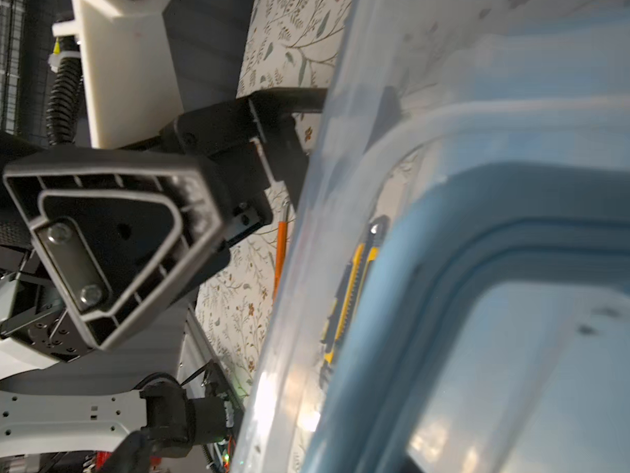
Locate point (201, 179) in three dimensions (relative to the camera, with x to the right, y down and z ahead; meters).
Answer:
(-0.026, -0.012, 0.074)

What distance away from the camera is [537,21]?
249 millimetres

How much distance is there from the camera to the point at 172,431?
1.414ft

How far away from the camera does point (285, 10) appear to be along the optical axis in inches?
21.01

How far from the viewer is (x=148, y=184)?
0.273 ft

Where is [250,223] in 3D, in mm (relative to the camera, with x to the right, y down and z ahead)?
(-38, -7, 196)

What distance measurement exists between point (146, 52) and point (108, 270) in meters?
0.099

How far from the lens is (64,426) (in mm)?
351

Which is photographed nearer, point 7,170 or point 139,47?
point 7,170

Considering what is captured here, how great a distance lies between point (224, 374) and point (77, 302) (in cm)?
51.3

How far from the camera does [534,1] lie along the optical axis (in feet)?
0.828

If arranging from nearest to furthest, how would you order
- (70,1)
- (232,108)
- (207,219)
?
(207,219) < (70,1) < (232,108)

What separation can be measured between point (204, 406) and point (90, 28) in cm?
49.3

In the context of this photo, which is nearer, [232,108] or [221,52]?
[232,108]

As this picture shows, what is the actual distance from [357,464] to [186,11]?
0.743 metres

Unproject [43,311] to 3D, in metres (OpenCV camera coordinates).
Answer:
(-0.190, 0.049, 0.214)

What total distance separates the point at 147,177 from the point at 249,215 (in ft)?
0.370

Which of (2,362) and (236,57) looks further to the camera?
(236,57)

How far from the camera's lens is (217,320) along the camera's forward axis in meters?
0.623

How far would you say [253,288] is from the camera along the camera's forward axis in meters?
0.523

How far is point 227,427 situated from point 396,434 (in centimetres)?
50.3

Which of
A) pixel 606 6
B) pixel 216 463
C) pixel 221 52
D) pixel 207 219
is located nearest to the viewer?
pixel 207 219

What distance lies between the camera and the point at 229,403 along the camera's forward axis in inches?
20.32
